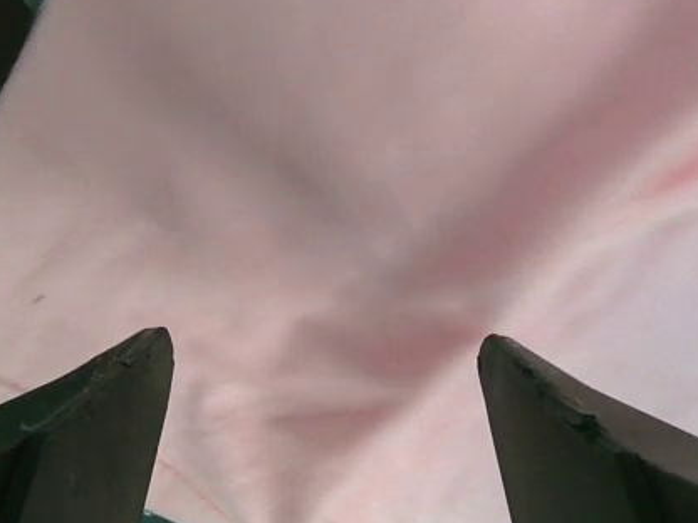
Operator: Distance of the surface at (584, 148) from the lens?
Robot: roughly 15.1 centimeters
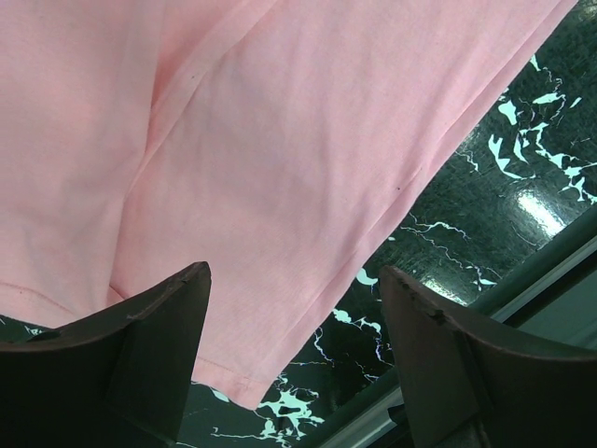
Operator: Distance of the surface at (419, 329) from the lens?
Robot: roughly 10.5 centimeters
